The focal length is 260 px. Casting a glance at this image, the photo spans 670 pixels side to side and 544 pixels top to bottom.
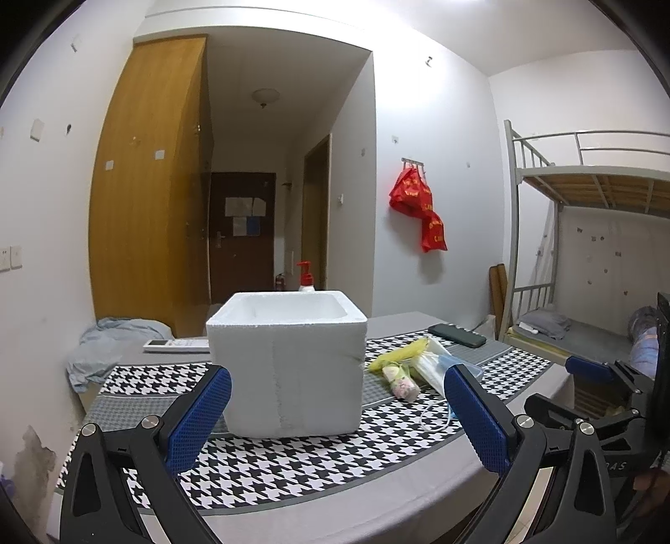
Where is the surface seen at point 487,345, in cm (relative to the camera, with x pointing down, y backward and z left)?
(14.2, -59.2, -40.0)

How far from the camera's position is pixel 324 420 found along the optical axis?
296 mm

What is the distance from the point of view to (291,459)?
259mm

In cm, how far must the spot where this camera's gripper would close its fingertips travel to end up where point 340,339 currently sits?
14.8

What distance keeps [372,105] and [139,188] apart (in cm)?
162.7

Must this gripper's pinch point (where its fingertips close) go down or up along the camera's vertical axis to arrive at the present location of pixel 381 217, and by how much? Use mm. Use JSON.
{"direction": "up", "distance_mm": 515}

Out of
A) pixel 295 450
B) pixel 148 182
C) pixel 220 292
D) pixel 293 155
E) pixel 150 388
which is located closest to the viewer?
pixel 295 450

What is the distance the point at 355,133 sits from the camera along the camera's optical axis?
1.744 meters

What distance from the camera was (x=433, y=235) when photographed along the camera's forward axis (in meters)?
1.709

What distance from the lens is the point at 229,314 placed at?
11.44 inches

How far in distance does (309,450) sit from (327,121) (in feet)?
9.005

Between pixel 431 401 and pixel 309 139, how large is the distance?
3139mm

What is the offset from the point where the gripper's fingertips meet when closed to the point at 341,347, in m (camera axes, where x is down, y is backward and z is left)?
(0.027, -0.150, -0.005)

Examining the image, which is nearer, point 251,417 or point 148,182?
point 251,417

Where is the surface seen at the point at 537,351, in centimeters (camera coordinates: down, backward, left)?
(36.4, -118.2, -120.6)

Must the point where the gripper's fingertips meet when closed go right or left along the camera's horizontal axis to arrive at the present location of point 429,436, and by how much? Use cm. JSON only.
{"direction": "right", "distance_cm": 12.6}

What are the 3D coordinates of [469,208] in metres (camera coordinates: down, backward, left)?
(-0.719, -1.949, -1.151)

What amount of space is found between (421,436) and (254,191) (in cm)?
405.4

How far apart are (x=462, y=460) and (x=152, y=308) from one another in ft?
5.331

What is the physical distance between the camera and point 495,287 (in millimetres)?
2188

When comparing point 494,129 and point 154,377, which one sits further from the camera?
point 494,129

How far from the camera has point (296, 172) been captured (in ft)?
10.690

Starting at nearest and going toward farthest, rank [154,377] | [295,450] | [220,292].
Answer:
[295,450] < [154,377] < [220,292]

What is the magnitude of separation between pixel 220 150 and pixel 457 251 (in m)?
3.642

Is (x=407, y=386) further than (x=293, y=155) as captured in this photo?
No

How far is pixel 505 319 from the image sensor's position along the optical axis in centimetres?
140.3

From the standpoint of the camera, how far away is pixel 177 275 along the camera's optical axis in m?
1.498
